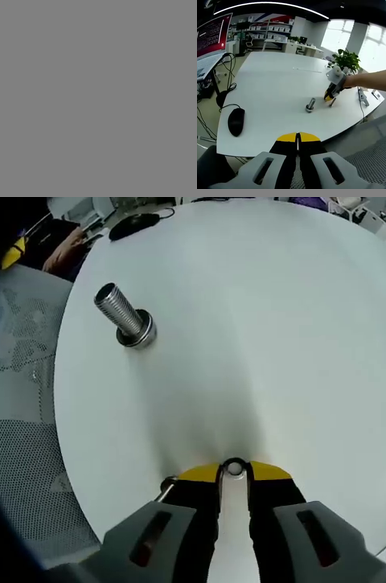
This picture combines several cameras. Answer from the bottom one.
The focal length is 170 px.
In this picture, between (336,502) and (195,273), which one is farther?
(195,273)

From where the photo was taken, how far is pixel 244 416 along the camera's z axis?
12.5 centimetres

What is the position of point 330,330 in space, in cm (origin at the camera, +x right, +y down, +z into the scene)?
(13.6, -6.3, 12.1)

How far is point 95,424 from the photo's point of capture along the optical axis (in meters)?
0.150

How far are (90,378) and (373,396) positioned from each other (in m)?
0.303

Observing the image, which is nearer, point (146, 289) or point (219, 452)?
point (219, 452)

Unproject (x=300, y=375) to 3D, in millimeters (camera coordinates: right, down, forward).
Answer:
(89, -13, 122)

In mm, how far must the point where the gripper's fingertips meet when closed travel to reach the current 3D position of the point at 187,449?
43

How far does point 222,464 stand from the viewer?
120 mm

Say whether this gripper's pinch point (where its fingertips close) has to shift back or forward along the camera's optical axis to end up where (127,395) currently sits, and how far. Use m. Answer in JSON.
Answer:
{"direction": "forward", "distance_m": 0.024}

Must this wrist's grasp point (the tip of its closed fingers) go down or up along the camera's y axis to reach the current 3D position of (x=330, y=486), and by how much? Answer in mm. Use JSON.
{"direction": "down", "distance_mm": 38}

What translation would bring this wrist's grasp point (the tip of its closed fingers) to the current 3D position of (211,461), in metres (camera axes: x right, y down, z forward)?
(-0.024, 0.001, 0.001)

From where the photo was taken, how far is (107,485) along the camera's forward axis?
138mm

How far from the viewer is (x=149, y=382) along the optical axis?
0.474 ft

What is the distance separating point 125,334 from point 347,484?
252mm

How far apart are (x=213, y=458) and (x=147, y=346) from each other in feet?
0.371

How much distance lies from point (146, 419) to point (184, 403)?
0.036 metres

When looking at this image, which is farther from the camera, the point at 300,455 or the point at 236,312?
the point at 236,312

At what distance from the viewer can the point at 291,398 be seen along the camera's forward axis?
12.0 centimetres

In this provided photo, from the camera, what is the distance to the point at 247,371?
0.428 feet

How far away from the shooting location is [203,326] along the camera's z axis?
144mm

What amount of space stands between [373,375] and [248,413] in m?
0.154

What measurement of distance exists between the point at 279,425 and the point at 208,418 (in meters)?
0.057

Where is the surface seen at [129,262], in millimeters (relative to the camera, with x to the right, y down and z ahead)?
(-108, -187, 189)

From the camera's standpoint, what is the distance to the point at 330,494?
3.77 inches
